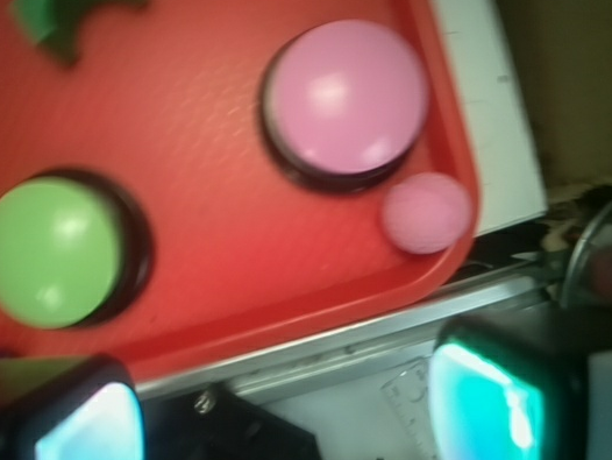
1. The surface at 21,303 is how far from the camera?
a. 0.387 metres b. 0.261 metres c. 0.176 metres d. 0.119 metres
c
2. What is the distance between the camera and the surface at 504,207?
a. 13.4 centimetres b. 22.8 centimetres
b
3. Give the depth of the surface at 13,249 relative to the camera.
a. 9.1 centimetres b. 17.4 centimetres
b
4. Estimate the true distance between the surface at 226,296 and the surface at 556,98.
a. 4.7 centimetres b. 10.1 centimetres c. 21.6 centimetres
c
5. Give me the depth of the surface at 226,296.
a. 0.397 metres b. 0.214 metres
b
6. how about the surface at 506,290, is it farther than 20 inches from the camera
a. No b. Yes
a
